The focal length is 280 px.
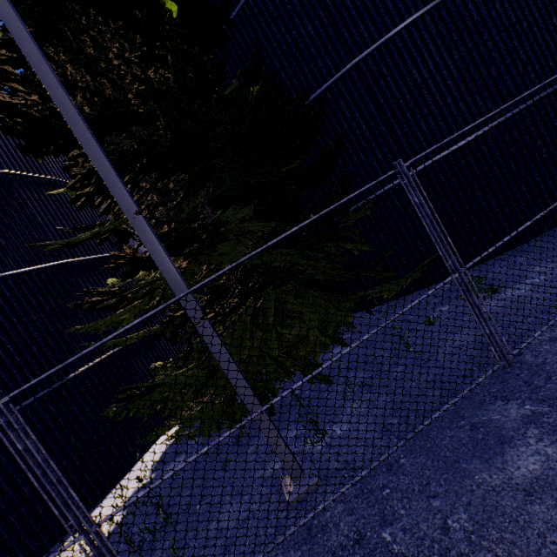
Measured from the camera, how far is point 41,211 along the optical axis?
864 cm

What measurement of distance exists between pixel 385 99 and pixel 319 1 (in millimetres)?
2874

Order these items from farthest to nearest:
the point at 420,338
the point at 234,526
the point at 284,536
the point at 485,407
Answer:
the point at 420,338
the point at 234,526
the point at 485,407
the point at 284,536

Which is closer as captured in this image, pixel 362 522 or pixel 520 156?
pixel 362 522

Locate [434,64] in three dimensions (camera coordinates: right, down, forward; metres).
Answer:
(3.72, -5.09, 6.63)

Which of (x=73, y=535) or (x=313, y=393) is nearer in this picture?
(x=73, y=535)

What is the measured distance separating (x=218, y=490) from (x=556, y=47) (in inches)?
470

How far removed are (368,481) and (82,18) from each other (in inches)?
274

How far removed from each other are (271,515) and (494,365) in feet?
11.9

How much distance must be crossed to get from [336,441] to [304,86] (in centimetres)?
830

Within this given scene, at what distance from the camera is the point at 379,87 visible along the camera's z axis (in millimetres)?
6957

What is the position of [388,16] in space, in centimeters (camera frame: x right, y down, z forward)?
(262, -622, 662)

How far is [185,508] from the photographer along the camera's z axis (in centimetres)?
478

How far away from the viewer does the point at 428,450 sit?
10.9 feet

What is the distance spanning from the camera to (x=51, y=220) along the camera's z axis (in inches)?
347

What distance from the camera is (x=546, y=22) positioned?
256 inches

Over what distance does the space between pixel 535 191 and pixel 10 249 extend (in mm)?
13602

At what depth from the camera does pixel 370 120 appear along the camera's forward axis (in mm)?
7180

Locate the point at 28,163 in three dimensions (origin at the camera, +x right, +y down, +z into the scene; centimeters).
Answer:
(-817, -377, 909)

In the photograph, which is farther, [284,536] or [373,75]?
[373,75]

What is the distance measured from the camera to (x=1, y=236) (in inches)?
294

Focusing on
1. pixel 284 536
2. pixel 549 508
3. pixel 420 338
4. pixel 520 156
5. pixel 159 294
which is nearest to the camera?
pixel 549 508

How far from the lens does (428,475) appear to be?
10.0 feet
